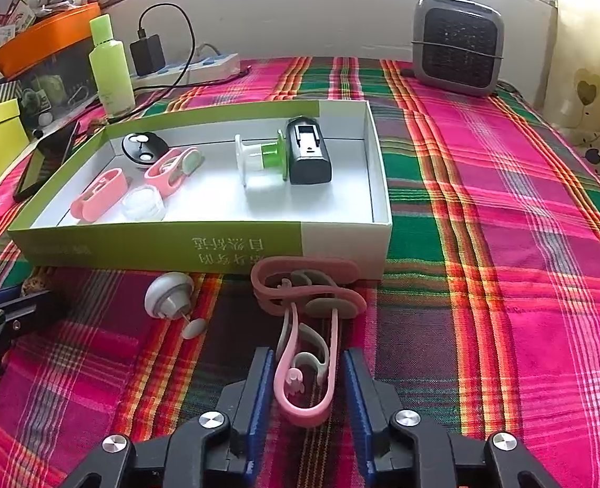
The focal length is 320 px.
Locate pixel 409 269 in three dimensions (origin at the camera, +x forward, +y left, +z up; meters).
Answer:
(0.157, -0.055, -0.012)

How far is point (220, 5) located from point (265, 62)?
0.196 m

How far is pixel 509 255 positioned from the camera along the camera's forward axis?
0.521 feet

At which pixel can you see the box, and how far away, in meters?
[202,245], 0.145 meters

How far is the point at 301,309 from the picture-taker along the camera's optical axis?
0.445 feet

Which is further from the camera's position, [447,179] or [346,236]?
[447,179]

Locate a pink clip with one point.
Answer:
[307, 371]

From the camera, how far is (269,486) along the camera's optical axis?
91mm

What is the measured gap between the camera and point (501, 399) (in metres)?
0.104

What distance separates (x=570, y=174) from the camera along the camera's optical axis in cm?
22.6

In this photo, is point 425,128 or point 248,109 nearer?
point 248,109

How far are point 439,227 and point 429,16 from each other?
12.34 inches

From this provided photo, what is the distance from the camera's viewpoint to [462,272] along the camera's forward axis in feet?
0.501

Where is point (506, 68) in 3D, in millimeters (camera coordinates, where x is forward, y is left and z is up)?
(496, -419, 377)

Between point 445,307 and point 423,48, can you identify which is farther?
point 423,48

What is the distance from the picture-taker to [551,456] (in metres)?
0.081

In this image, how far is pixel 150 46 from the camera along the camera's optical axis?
0.418 metres

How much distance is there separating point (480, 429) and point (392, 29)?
2.093 feet

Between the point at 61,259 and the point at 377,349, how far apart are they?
0.195 m
